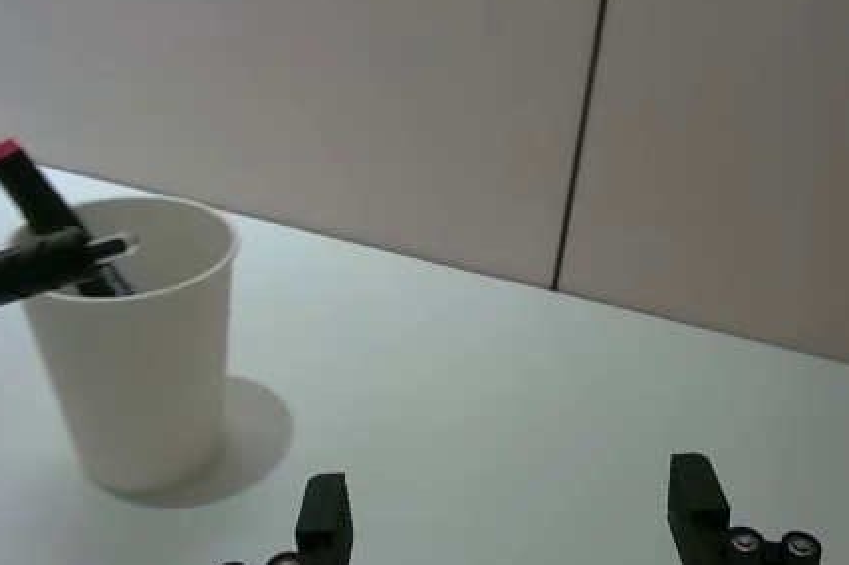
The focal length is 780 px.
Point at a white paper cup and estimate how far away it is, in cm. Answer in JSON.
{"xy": [135, 365], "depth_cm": 30.1}
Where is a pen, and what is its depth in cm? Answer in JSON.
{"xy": [62, 258], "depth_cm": 18.3}
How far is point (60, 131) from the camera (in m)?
0.602
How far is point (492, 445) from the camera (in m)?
0.408
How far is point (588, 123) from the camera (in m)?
0.475
